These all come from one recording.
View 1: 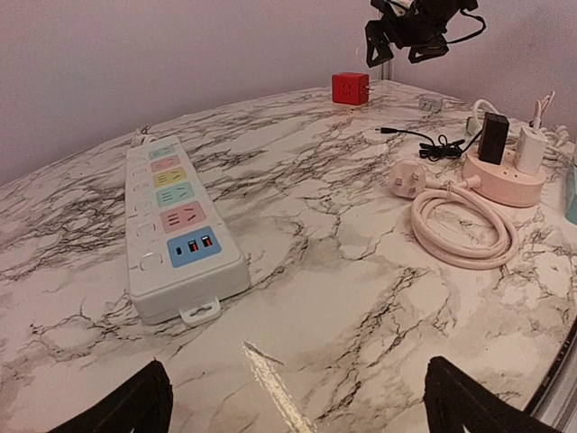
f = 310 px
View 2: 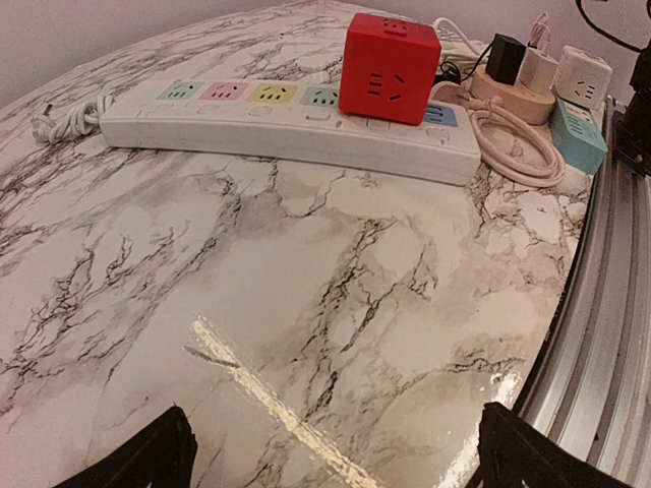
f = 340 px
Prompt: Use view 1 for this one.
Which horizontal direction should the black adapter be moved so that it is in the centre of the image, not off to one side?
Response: Left.

